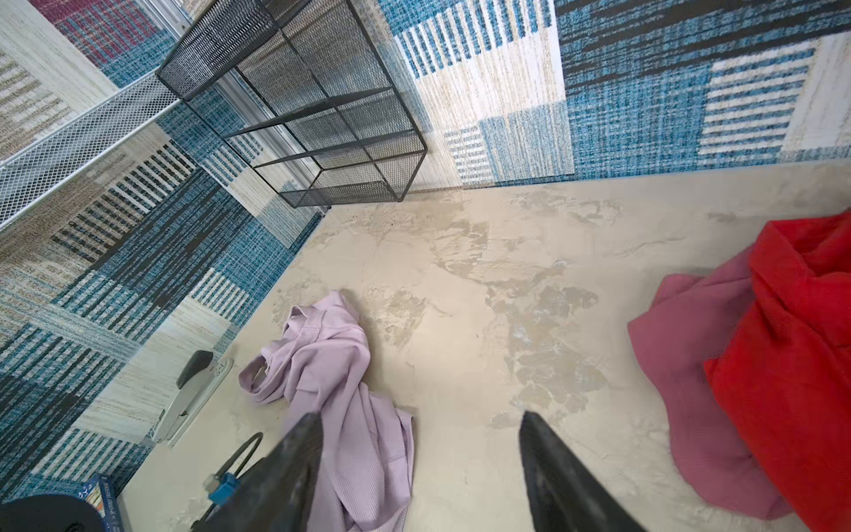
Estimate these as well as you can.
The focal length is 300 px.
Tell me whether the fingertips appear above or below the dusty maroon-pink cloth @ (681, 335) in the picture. below
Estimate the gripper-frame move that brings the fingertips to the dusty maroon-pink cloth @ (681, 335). right: 20.5cm, down: 6.5cm, forward: 12.0cm
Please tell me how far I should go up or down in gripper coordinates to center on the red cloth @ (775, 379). down: 4.3cm
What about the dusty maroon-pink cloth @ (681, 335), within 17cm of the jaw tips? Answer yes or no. no
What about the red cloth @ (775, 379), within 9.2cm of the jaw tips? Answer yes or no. no
